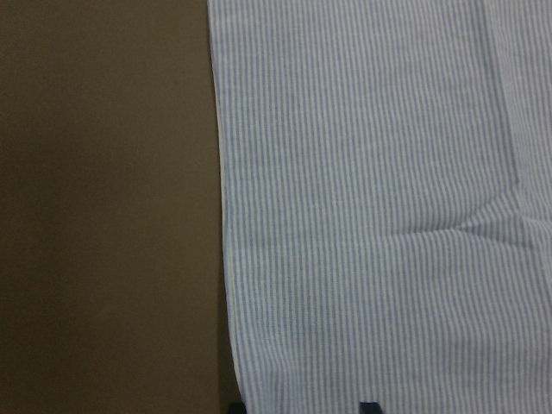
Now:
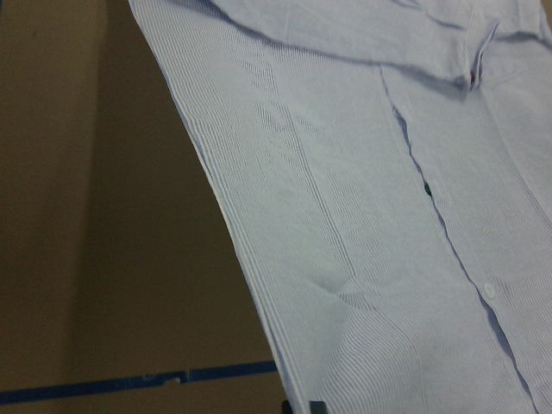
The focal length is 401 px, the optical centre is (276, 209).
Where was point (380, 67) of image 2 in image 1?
out of view
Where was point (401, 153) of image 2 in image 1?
out of view
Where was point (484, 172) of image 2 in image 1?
out of view
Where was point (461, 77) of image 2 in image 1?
out of view
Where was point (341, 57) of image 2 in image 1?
out of view
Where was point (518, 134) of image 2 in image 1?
out of view
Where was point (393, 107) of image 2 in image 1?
out of view
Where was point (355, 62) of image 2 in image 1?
out of view
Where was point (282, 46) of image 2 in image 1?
out of view
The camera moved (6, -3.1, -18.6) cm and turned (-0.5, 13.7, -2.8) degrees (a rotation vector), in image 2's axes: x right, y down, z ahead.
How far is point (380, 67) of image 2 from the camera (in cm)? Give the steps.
Match in image 1: out of view, so can't triangulate
Estimated depth ~ 41.0 cm
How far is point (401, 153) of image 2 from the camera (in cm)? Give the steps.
Match in image 1: out of view, so can't triangulate
Estimated depth ~ 38.1 cm
